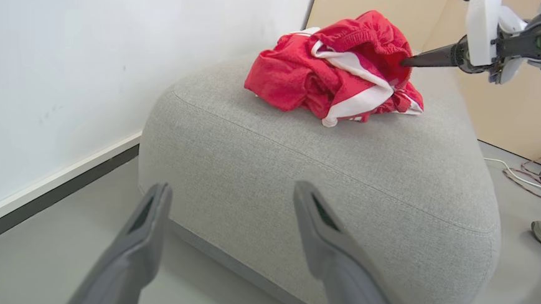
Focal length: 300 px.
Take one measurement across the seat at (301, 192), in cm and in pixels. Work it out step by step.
Real span ≈ 55.8 cm
Edges: (138, 180), (497, 207)
Span in the image = √((497 - 138)² + (207 - 180)²) = 360 px
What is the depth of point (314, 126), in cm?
44.1
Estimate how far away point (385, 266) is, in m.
0.387
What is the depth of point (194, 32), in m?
0.847
